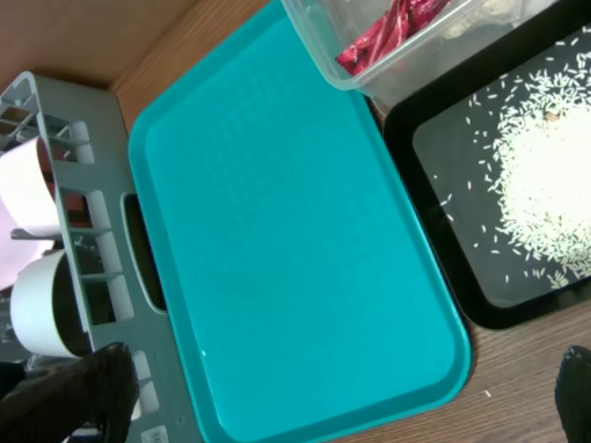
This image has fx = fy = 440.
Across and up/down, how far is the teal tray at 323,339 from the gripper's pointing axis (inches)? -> Move the gripper 0.8 in left and 8.3 in down.
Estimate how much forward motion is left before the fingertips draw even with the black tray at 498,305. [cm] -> Still 20.5 cm.
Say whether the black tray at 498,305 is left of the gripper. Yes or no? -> no
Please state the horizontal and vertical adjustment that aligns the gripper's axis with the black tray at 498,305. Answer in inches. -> It's 4.6 in right and 5.5 in down.
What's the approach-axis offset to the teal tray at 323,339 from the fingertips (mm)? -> About 248 mm along the axis.
